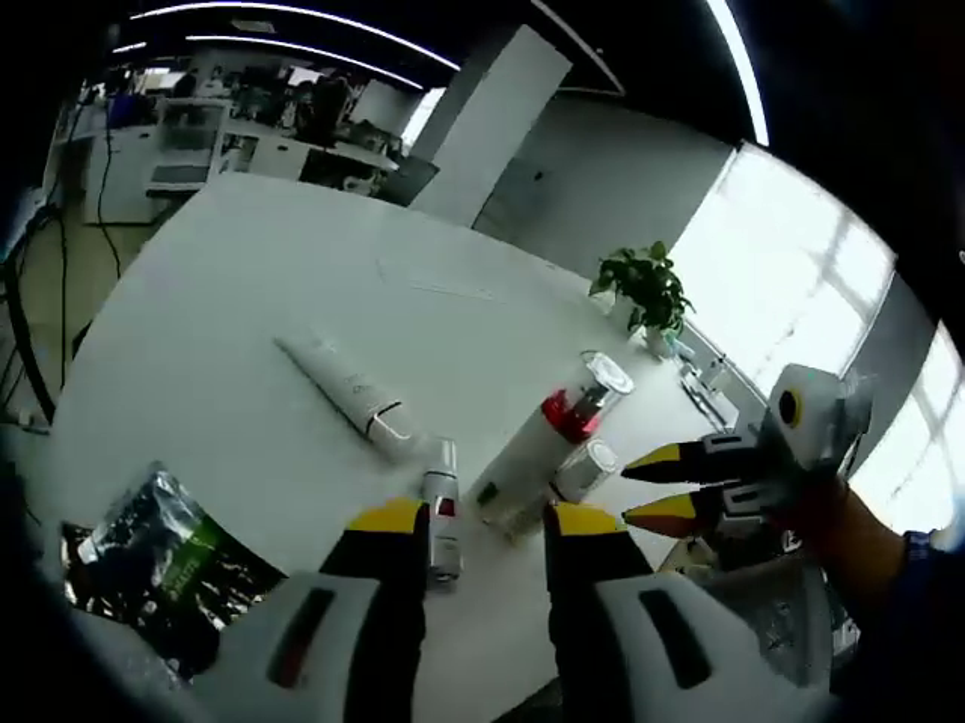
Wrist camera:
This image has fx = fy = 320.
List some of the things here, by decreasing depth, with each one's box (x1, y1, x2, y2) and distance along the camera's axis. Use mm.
- white cabinet: [249, 137, 312, 181], 1488 mm
- green potted plant: [590, 241, 692, 345], 1031 mm
- white squeeze tube: [276, 334, 424, 461], 251 mm
- small white bottle: [422, 438, 463, 587], 223 mm

